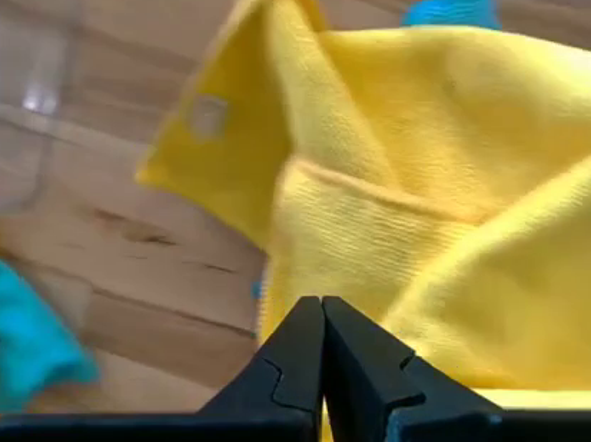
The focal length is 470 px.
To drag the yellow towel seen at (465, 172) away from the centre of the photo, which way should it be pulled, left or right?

right

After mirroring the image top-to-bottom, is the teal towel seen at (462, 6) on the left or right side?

right

